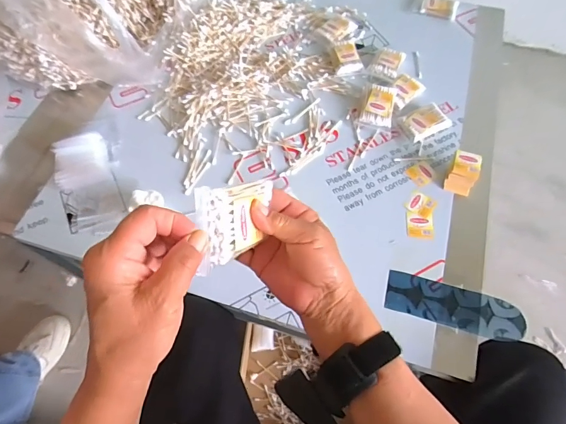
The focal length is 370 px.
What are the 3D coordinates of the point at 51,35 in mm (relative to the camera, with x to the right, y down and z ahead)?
(-413, -316, 664)

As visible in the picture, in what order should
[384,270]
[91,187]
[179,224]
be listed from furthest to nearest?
[91,187]
[384,270]
[179,224]

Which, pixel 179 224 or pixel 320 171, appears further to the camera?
pixel 320 171

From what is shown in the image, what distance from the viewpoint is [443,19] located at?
30.92 inches

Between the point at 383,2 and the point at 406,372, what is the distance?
0.806m

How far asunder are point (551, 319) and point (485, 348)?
1.985 feet

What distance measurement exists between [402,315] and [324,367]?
10.40 inches

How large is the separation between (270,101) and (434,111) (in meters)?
0.300

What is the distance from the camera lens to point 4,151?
0.649 metres

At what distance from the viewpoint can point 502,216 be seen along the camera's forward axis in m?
1.119

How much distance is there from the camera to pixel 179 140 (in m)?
0.671

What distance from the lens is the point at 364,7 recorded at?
2.681 ft

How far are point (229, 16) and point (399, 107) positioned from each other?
408 millimetres

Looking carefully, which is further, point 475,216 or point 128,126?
point 128,126

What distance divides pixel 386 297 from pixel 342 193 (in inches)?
7.16

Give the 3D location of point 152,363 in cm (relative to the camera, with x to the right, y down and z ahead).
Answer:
(-8.0, 9.3, 22.8)

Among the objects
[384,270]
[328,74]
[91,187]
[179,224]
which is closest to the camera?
[179,224]

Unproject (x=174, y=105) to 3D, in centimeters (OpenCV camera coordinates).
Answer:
(-20.4, -20.1, 69.9)

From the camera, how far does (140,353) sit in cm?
22.2

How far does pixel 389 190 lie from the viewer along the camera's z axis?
0.621 m

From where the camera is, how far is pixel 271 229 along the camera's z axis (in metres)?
0.307

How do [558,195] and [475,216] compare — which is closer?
[475,216]

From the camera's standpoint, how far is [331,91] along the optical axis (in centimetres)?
70.8
